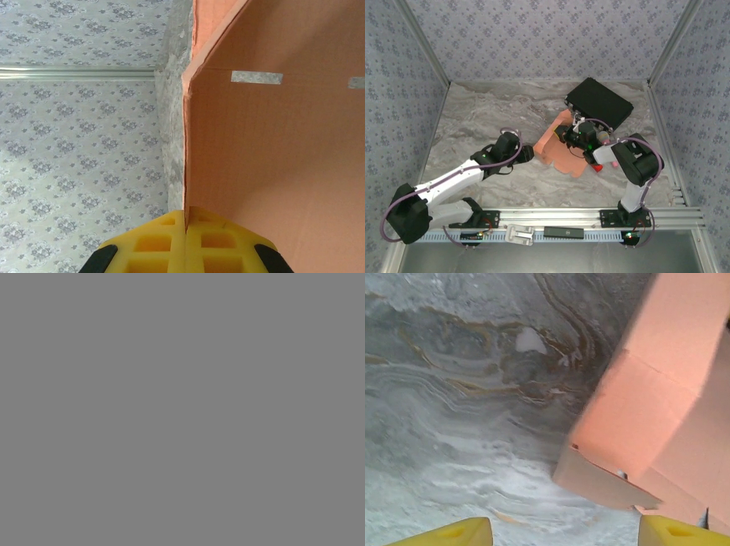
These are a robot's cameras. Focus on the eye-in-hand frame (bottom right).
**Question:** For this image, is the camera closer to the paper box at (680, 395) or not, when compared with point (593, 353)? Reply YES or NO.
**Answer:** YES

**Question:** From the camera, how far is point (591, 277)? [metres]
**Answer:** roughly 0.247 metres

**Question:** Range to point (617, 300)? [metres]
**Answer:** roughly 0.256 metres

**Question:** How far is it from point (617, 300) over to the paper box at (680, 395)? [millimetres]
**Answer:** roughly 143 millimetres

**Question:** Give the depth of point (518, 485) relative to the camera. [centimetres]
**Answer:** roughly 20.2 centimetres

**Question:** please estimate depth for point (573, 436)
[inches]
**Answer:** roughly 5.5 inches

